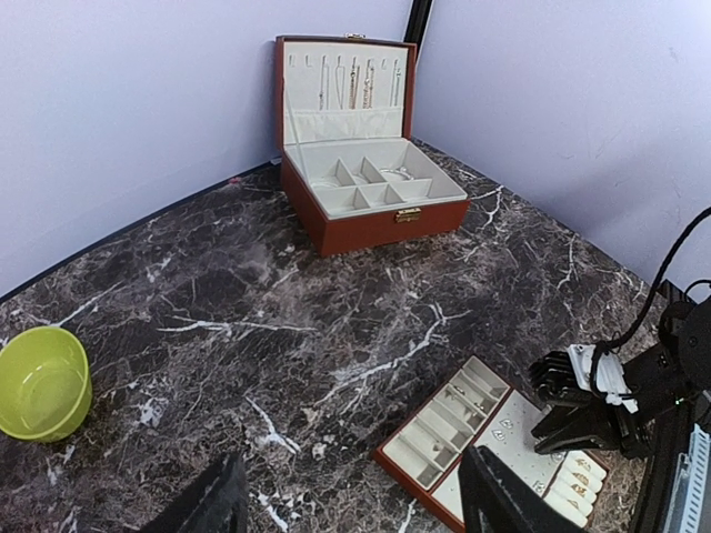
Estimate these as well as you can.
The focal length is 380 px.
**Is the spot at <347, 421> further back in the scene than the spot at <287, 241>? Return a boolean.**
False

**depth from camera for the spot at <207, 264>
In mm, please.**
Approximately 439 mm

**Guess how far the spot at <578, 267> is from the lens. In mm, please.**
Approximately 563 mm

